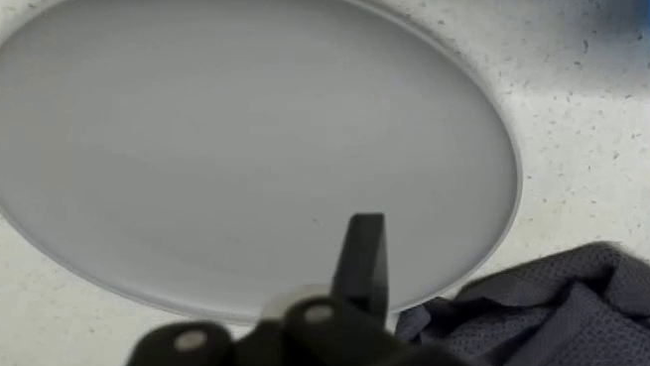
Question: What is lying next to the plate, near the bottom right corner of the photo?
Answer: A crumpled dark grey cloth is lying next to the plate.

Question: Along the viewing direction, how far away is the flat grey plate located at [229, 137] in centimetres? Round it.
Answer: 36

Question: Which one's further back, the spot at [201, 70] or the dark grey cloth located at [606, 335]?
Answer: dark grey cloth located at [606, 335]

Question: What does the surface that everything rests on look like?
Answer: It is a pale, off-white surface with small dark speckles.

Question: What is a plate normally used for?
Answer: Serving or holding food

